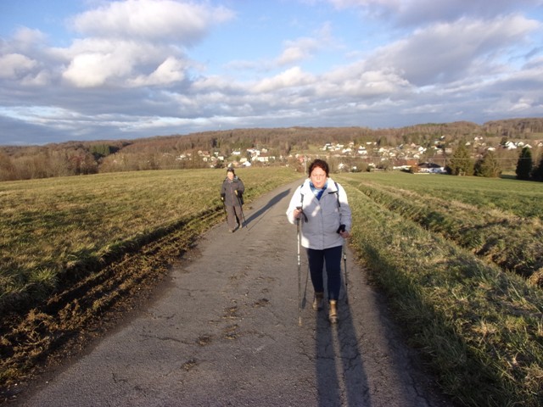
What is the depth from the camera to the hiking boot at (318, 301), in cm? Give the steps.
Edges: (318, 292), (317, 311)
True size parallel to the image plane ≈ 19.6 cm
Apparent size = √((318 − 317)² + (311 − 292)²) = 19 px
Focal length ≈ 390 px
Distance = focal length × true size ÷ apparent size = 390 × 19.6 ÷ 19 = 402.3 cm
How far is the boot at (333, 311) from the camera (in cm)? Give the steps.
Edges: (333, 299), (333, 323)
True size parallel to the image plane ≈ 23.9 cm
Apparent size = 323 − 299 = 24 px
Distance = focal length × true size ÷ apparent size = 390 × 23.9 ÷ 24 = 388.4 cm
